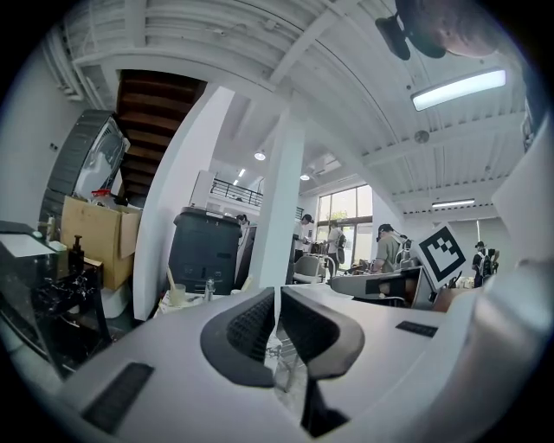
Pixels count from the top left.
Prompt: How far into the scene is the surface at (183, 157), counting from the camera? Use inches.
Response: 37.5 inches

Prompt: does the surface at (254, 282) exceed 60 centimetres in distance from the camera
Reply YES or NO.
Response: YES

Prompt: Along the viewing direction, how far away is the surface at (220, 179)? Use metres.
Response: 5.728 metres

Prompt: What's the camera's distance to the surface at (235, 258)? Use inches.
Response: 42.7 inches

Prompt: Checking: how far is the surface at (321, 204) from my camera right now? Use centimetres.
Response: 699.2 centimetres

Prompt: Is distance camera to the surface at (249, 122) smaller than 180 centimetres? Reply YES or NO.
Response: NO

